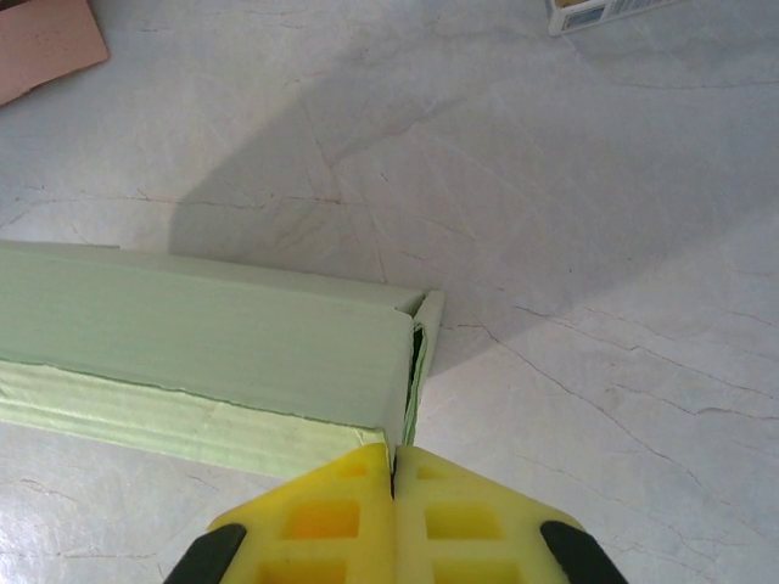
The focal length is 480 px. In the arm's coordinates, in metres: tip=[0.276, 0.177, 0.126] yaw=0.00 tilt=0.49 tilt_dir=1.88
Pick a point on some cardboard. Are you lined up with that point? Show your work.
Cardboard: at (134, 343)
Where the gripper would land: (434, 375)
Gap right in the picture ≈ -0.060 m
Gap up in the picture ≈ 0.024 m
Picture right, in the arm's axes = (cos(yaw), sin(yaw)) = (cos(0.00), sin(0.00)) = (1.000, 0.000)
Picture up, in the arm's axes = (-sin(yaw), cos(yaw)) = (0.000, 1.000)
Move = gap right × picture right + gap up × picture up = -0.060 × (1.000, 0.000) + 0.024 × (0.000, 1.000) = (-0.060, 0.024) m
Goal = tip + move = (0.276, 0.177) + (-0.060, 0.024) = (0.216, 0.201) m
Distance to move = √((-0.060)² + 0.024²) = 0.065 m
Lined up (within 0.02 m)? 0.065 ≥ 0.02, so no
